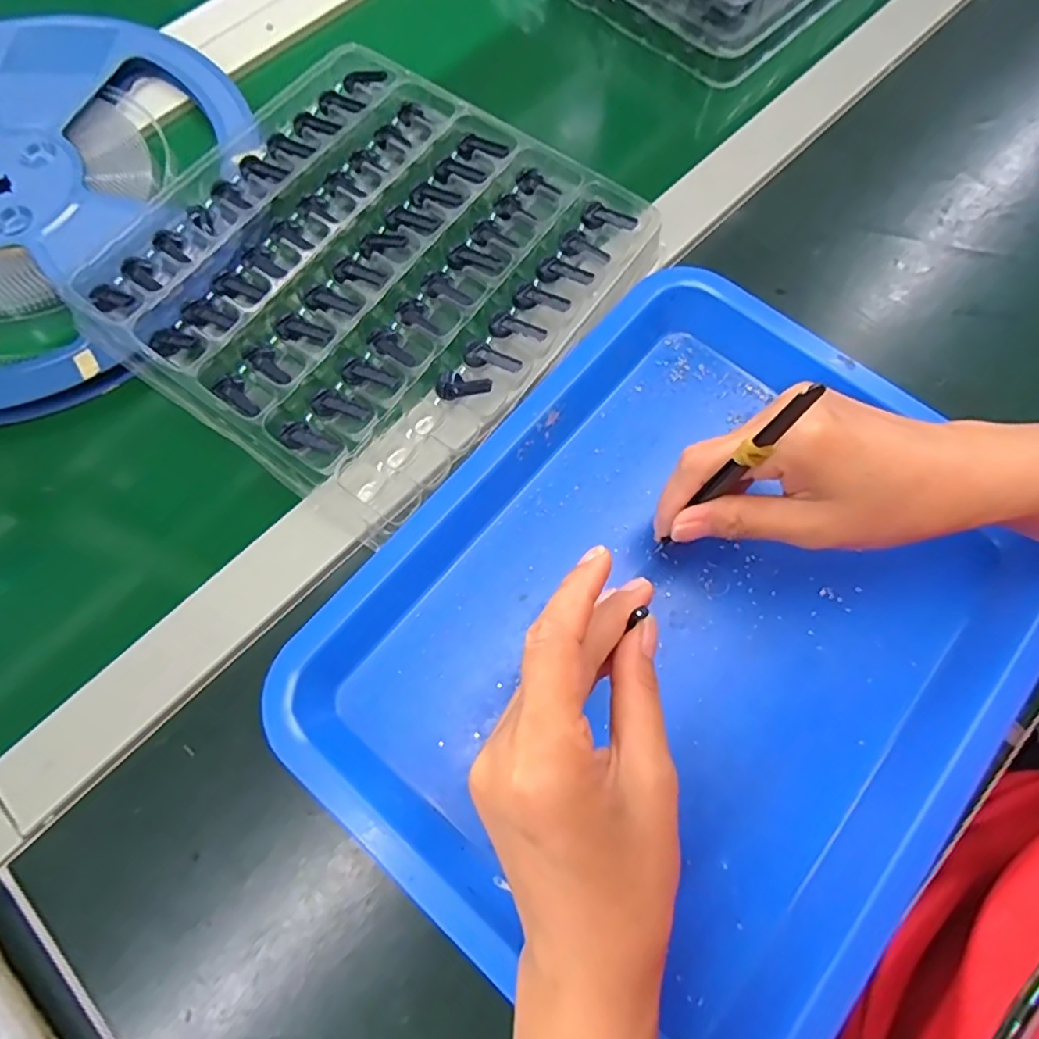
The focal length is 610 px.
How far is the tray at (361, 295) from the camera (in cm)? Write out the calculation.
Edge pixels: (511, 125), (211, 429)
True size: about 25.4 cm
Size in pixels = sqrt((511 - 211)^2 + (429 - 125)^2) = 427 px
Distance from the camera = focal length * true size / size in pixels = 610 * 25.4 / 427 = 36.3 cm
